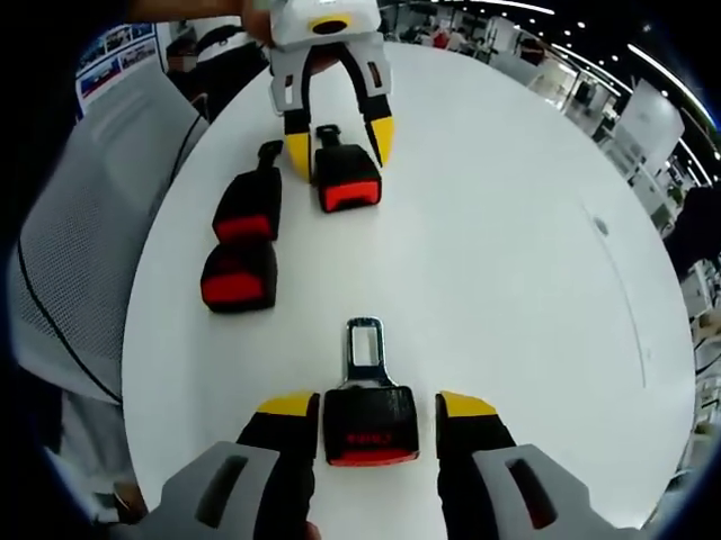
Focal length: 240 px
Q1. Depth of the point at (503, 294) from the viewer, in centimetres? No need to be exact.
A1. Roughly 17 centimetres from the viewpoint.

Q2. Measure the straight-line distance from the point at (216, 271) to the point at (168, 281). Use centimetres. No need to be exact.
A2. Somewhere around 9 centimetres.

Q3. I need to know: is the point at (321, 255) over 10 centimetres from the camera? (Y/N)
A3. Y

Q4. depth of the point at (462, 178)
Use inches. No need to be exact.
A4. I'd say 9 inches.

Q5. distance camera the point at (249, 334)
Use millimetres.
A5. It's roughly 149 millimetres from the lens.

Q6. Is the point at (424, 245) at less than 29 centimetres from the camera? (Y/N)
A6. Y

